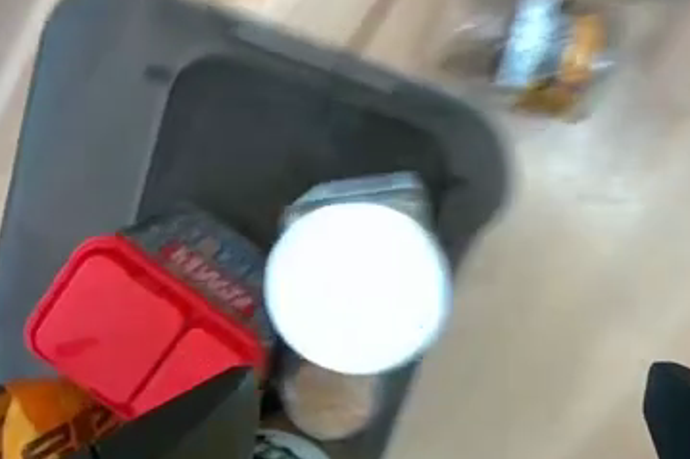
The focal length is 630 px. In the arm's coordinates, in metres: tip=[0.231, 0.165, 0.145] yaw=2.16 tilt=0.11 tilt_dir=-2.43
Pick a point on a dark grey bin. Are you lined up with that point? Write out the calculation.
Dark grey bin: at (145, 83)
Going straight down, the gripper lands at: (441, 311)
Offset right in the image ≈ -0.114 m
Offset up in the image ≈ 0.063 m
Image right, in the arm's axes = (cos(yaw), sin(yaw)) = (cos(2.16), sin(2.16)) = (-0.556, 0.831)
Image up, in the arm's axes = (-sin(yaw), cos(yaw)) = (-0.831, -0.556)
Move = offset right · image right + offset up · image up = -0.114 · (-0.556, 0.831) + 0.063 · (-0.831, -0.556) = (0.011, -0.130) m
New position = tip + move = (0.231, 0.165) + (0.011, -0.130) = (0.242, 0.035) m
Distance to move = √(0.011² + (-0.130)²) = 0.130 m
Lined up (within 0.02 m)? 0.130 ≥ 0.02, so no
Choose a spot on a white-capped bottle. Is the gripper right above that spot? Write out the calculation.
White-capped bottle: at (358, 285)
Going straight down, the gripper lands at: (441, 311)
Offset right in the image ≈ -0.021 m
Offset up in the image ≈ 0.007 m
Image right, in the arm's axes = (cos(yaw), sin(yaw)) = (cos(2.16), sin(2.16)) = (-0.556, 0.831)
Image up, in the arm's axes = (-sin(yaw), cos(yaw)) = (-0.831, -0.556)
Move = offset right · image right + offset up · image up = -0.021 · (-0.556, 0.831) + 0.007 · (-0.831, -0.556) = (0.006, -0.021) m
New position = tip + move = (0.231, 0.165) + (0.006, -0.021) = (0.237, 0.144) m
Distance to move = √(0.006² + (-0.021)²) = 0.022 m
Lined up (within 0.02 m)? 0.022 ≥ 0.02, so no
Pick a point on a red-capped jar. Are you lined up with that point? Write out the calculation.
Red-capped jar: at (137, 325)
Going straight down, the gripper lands at: (441, 311)
Offset right in the image ≈ -0.089 m
Offset up in the image ≈ -0.011 m
Image right, in the arm's axes = (cos(yaw), sin(yaw)) = (cos(2.16), sin(2.16)) = (-0.556, 0.831)
Image up, in the arm's axes = (-sin(yaw), cos(yaw)) = (-0.831, -0.556)
Move = offset right · image right + offset up · image up = -0.089 · (-0.556, 0.831) + (-0.011) · (-0.831, -0.556) = (0.059, -0.068) m
New position = tip + move = (0.231, 0.165) + (0.059, -0.068) = (0.290, 0.097) m
Distance to move = √(0.059² + (-0.068)²) = 0.090 m
Lined up (within 0.02 m)? 0.090 ≥ 0.02, so no
